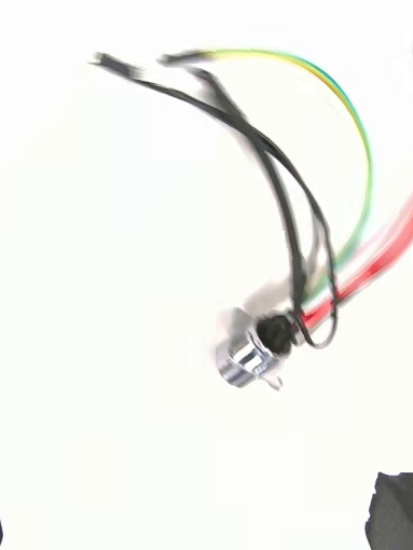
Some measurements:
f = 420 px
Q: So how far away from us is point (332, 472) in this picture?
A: 21.8 centimetres.
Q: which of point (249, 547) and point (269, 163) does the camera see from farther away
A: Point (249, 547).
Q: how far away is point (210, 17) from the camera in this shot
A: 17.3 centimetres.
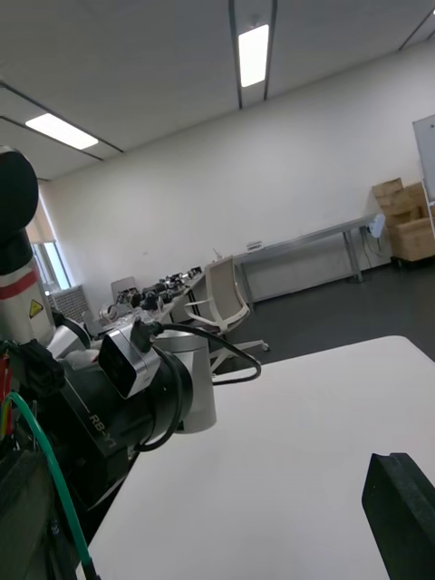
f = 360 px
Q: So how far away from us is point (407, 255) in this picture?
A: 457.9 centimetres.
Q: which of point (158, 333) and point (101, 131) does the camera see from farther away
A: Point (101, 131).
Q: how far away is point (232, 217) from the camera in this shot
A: 512.1 centimetres.
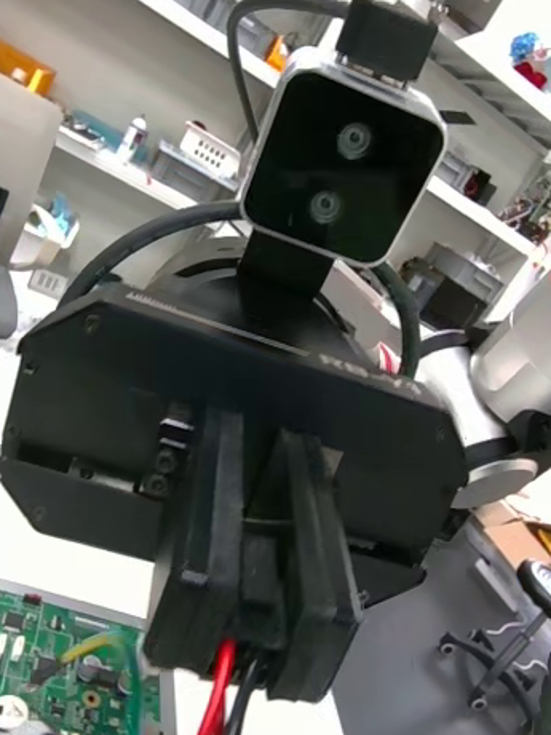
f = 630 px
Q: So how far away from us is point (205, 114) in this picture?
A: 253.6 centimetres.
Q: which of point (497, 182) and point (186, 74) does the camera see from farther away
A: Point (497, 182).
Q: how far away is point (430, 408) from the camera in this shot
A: 15.8 centimetres.
